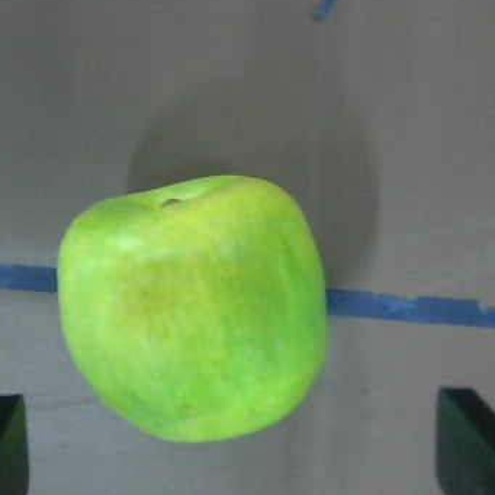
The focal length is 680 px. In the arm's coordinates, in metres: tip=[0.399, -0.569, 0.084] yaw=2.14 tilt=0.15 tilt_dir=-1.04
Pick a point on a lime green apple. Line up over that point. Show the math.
Lime green apple: pixel (190, 307)
Where the gripper would land: (234, 360)
Gap right in the picture ≈ -0.012 m
Gap up in the picture ≈ 0.015 m
Picture right, in the arm's axes = (cos(yaw), sin(yaw)) = (cos(2.14), sin(2.14)) = (-0.539, 0.842)
Picture up, in the arm's axes = (-sin(yaw), cos(yaw)) = (-0.842, -0.539)
Move = gap right × picture right + gap up × picture up = -0.012 × (-0.539, 0.842) + 0.015 × (-0.842, -0.539) = (-0.006, -0.018) m
New position = tip + move = (0.399, -0.569) + (-0.006, -0.018) = (0.393, -0.587) m
Length of the move = √((-0.006)² + (-0.018)²) = 0.019 m
Lined up to begin with (within 0.02 m)? 0.019 < 0.02, so yes
